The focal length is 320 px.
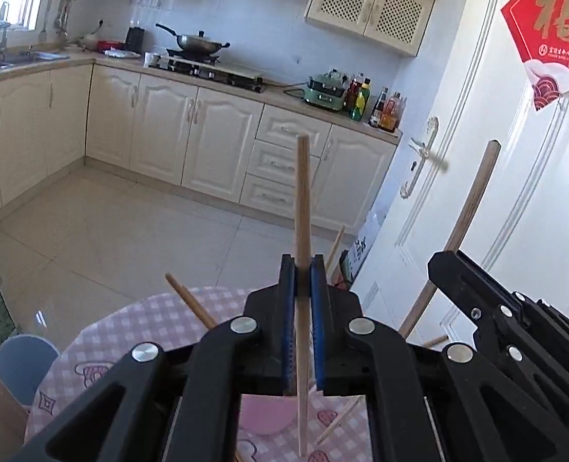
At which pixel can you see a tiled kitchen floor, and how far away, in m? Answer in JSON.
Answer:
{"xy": [136, 228], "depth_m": 1.607}

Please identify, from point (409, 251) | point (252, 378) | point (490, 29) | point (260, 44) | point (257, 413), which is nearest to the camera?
point (252, 378)

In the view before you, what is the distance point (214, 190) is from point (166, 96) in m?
0.66

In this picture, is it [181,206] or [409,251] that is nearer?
[409,251]

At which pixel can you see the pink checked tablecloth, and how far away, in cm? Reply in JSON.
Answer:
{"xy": [121, 341], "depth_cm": 35.5}

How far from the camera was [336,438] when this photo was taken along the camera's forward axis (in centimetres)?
32.4

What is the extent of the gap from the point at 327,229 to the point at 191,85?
1232 mm

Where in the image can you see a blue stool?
(23, 362)

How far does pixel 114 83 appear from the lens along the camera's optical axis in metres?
1.63

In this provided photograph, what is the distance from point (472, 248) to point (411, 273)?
22.3 cm

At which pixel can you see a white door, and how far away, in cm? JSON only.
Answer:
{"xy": [532, 177], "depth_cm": 42.9}

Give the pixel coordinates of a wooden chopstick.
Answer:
[302,197]

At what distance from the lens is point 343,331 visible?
3.21 inches

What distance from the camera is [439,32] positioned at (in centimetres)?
136.8

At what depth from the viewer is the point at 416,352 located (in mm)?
74

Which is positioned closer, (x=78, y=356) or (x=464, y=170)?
(x=78, y=356)

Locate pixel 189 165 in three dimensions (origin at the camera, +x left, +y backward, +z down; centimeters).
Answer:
(59.9, -189.7, -39.6)

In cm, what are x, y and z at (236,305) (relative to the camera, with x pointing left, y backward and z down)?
(7.3, -47.4, 11.5)

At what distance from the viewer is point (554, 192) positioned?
0.38 metres

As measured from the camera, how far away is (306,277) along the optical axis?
0.12 meters

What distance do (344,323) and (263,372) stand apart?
0.090 feet

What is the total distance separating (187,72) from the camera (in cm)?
172.4
